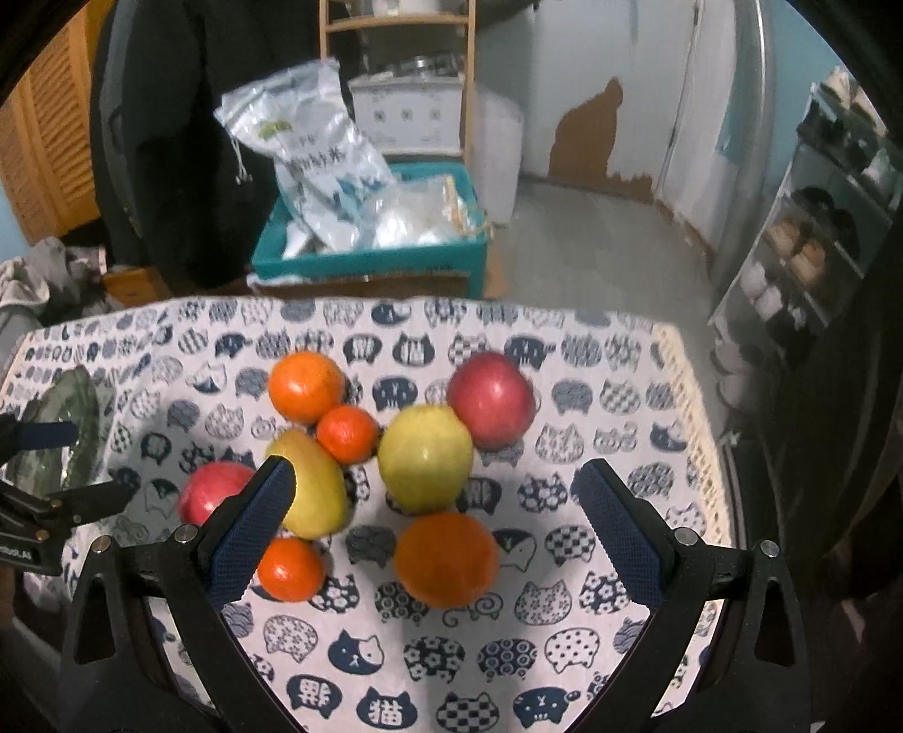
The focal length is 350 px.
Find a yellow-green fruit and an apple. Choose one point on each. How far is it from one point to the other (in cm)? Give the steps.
Yellow-green fruit: at (424, 456), depth ≈ 22.1 cm
Apple: at (490, 395), depth ≈ 24.0 cm
Gap in the image plane ≈ 5.9 cm
Depth gap = 24.0 - 22.1 = 1.9 cm
Total distance = sqrt(gap in the image plane^2 + depth gap^2) = sqrt(5.9^2 + 1.9^2) = 6.2 cm
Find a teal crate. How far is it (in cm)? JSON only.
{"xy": [465, 255], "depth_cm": 47.4}
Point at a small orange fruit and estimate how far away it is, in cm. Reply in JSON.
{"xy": [446, 556], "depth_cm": 18.7}
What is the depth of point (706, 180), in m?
1.001
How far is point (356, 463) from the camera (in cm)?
26.1
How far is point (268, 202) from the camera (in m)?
0.542
